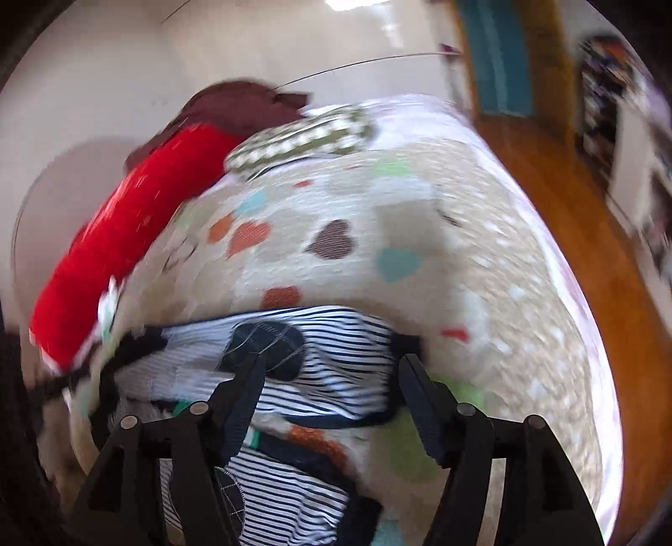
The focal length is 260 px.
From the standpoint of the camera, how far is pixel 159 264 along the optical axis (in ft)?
1.66

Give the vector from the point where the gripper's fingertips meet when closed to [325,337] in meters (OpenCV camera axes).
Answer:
(-0.007, 0.007, 0.100)

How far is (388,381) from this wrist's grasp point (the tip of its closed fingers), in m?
0.09

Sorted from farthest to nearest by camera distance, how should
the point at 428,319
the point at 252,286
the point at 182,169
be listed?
1. the point at 182,169
2. the point at 252,286
3. the point at 428,319

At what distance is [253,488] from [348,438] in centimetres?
8.8

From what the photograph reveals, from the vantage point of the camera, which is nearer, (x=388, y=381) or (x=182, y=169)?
(x=388, y=381)

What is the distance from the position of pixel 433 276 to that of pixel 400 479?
18.8cm

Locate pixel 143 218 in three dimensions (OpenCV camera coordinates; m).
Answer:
(-0.532, -0.200, 0.568)

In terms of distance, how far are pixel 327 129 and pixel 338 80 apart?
1544 millimetres

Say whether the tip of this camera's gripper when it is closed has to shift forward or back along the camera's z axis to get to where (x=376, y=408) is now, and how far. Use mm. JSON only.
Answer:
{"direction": "forward", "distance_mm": 50}

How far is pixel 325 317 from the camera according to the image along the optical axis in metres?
0.24

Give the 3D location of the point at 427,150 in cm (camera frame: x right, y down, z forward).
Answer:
(19.4, -28.0, 44.0)

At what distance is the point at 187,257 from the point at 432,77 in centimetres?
200.5

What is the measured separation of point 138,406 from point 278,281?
0.26m

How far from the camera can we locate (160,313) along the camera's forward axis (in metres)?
0.38

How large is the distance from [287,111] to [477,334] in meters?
0.95

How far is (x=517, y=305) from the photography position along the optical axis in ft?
0.64

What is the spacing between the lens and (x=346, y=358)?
0.21 m

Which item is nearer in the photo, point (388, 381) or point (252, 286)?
point (388, 381)

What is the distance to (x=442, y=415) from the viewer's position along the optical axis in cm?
7.1

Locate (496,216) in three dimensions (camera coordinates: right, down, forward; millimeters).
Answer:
(204, -89, 263)

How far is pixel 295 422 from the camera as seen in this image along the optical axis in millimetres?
192

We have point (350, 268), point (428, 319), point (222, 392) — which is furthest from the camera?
point (350, 268)

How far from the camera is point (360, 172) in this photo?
1.495 ft

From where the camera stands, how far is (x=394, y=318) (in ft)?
0.77

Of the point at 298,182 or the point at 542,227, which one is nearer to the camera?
the point at 542,227

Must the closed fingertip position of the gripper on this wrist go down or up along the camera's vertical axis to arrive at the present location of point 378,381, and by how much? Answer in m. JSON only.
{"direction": "down", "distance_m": 0.037}
